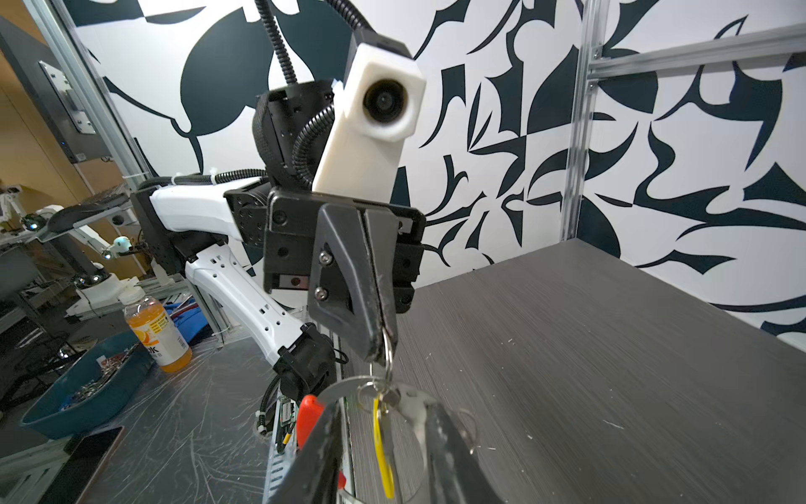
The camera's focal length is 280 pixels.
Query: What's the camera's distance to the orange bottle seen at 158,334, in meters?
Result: 0.612 m.
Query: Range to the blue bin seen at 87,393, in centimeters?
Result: 57.9 cm.
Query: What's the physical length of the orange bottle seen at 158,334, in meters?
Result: 0.205 m.
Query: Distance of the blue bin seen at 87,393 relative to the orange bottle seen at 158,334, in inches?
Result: 6.4 in.
